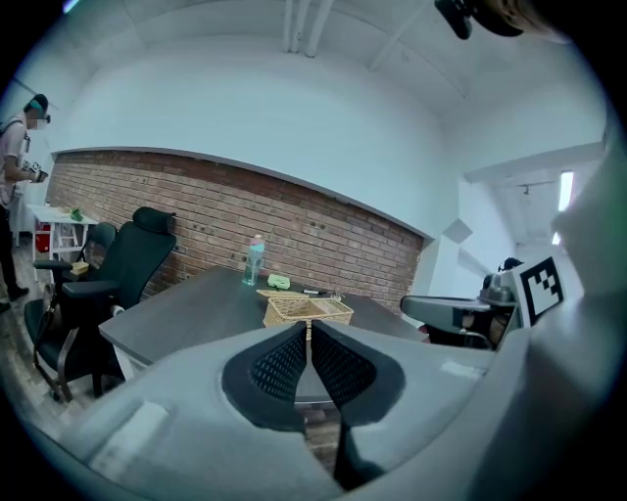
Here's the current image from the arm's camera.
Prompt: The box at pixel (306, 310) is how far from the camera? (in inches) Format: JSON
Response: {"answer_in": 21.7}

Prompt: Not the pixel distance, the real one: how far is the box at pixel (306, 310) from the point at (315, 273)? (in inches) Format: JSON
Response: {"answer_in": 20.5}

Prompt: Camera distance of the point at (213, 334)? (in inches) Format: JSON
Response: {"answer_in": 12.5}

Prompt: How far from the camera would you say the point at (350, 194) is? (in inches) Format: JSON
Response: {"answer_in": 36.9}

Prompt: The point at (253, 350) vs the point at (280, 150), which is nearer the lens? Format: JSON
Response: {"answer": "point at (253, 350)"}

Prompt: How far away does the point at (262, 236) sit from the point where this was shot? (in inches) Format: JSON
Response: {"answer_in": 38.0}

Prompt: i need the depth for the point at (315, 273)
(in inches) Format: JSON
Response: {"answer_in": 41.9}

